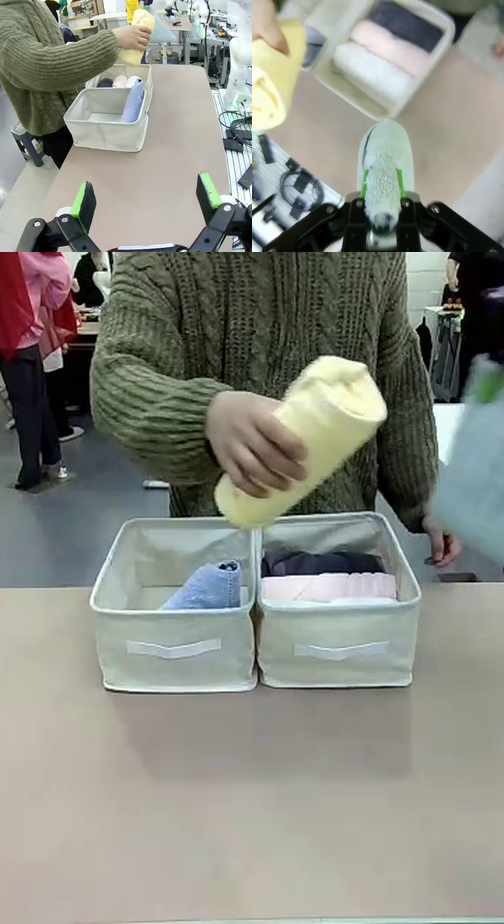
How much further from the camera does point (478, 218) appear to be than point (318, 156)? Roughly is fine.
about 84 centimetres
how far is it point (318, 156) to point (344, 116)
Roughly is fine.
about 17 centimetres
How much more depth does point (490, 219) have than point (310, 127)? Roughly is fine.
about 83 centimetres
